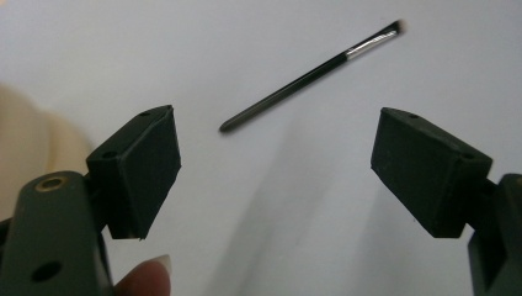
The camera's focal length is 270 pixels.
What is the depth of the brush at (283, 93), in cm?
19.8
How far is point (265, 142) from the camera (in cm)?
17.6
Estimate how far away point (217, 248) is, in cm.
15.5
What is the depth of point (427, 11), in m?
0.198
